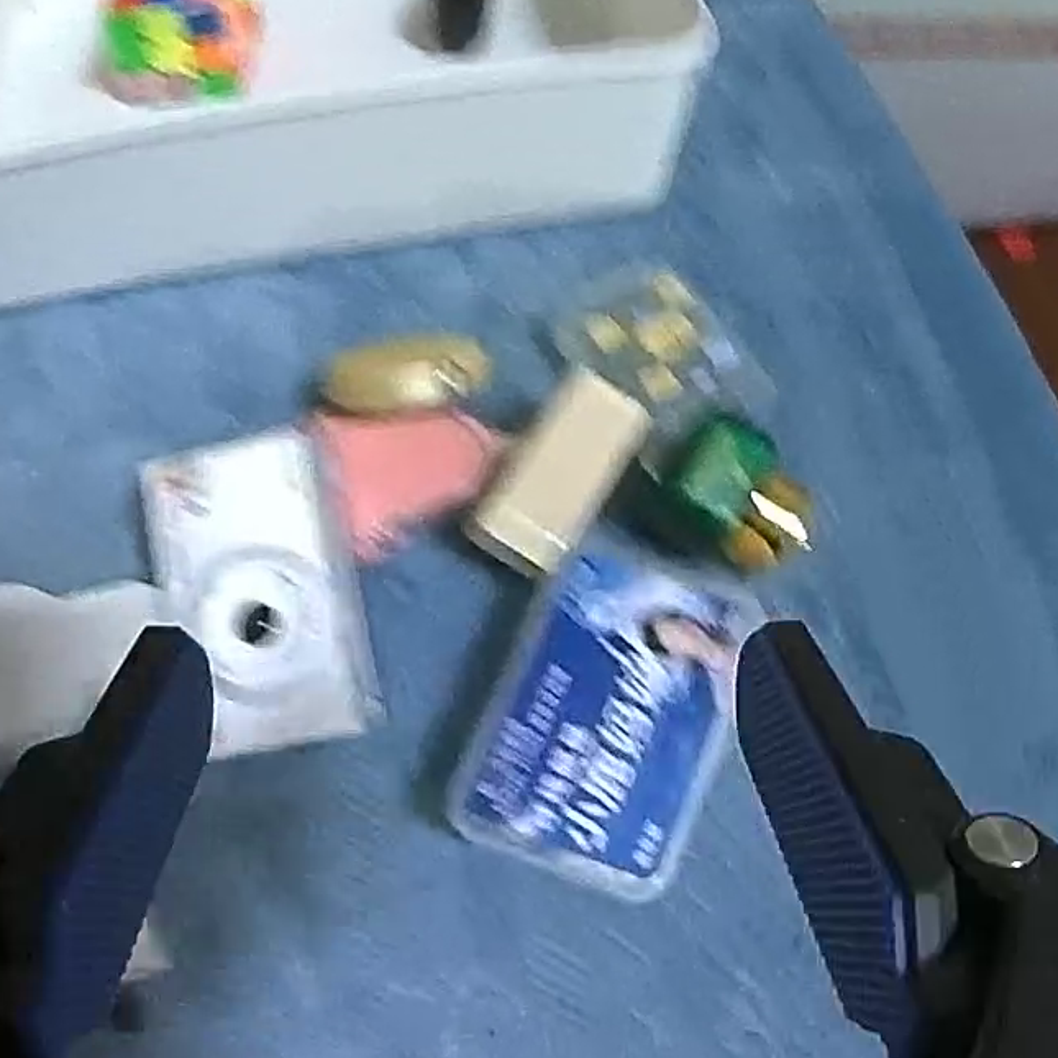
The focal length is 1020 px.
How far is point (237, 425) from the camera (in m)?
0.33
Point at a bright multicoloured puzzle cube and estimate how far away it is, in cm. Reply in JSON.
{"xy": [173, 18], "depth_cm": 38.3}
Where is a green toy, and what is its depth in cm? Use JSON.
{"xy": [719, 478], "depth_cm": 27.6}
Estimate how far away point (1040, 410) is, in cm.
32.4
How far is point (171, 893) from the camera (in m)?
0.24
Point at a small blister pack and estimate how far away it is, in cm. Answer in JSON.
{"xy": [653, 338], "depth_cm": 31.3}
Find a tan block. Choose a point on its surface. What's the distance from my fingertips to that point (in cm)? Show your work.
Where the fingertips would meet: at (486, 660), depth: about 12.9 cm
Tan block: at (563, 486), depth: about 27.7 cm
Ahead = object depth - fingertip depth = 27.7 - 12.9 = 14.8 cm
Right of the fingertips: about 2.2 cm
Down from the fingertips: about -0.8 cm
Total distance = sqrt(ahead^2 + right^2 + down^2) = sqrt(14.8^2 + 2.2^2 + (-0.8)^2) = 15.0 cm
